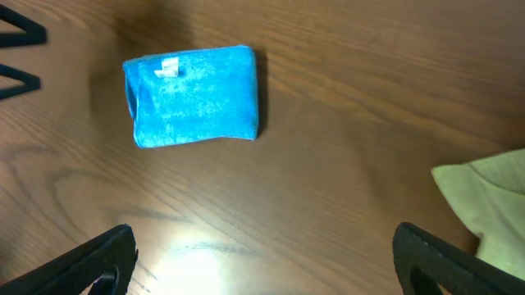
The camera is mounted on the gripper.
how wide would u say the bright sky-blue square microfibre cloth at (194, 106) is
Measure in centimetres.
about 10.5cm
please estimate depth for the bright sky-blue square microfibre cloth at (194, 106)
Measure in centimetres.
about 29.6cm
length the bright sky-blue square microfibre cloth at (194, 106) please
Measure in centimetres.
about 15.4cm
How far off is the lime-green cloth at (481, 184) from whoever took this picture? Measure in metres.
about 0.243m
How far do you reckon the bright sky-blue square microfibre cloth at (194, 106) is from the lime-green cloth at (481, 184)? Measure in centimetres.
about 29.4cm
